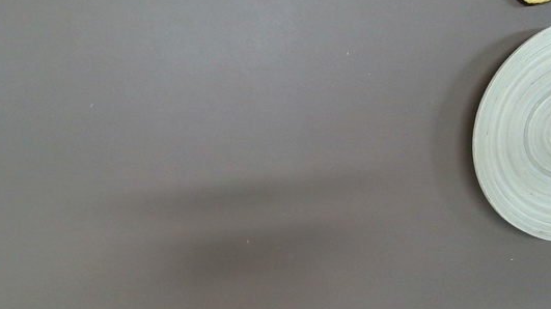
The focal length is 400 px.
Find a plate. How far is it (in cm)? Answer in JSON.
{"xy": [530, 125], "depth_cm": 52.9}
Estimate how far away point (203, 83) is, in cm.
52.7
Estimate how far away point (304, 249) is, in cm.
57.5
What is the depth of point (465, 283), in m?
0.592
